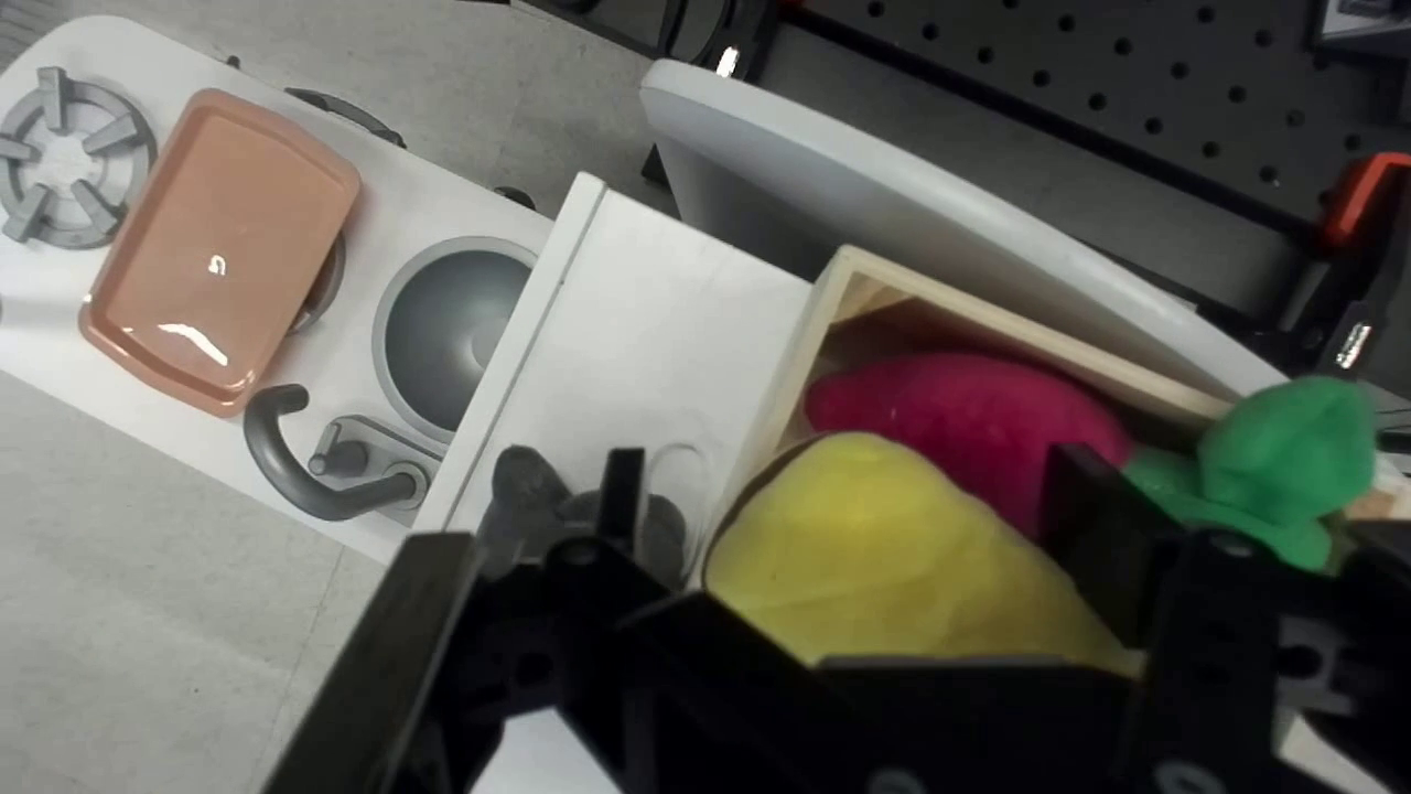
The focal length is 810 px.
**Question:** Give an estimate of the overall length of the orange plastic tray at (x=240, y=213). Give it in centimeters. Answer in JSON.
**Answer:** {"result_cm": 22.1}

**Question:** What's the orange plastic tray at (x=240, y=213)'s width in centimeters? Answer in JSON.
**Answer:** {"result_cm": 14.5}

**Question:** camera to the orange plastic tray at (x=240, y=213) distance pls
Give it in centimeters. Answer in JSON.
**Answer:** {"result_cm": 59.5}

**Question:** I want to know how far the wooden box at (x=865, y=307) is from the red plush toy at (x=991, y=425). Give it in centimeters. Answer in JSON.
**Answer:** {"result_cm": 3.7}

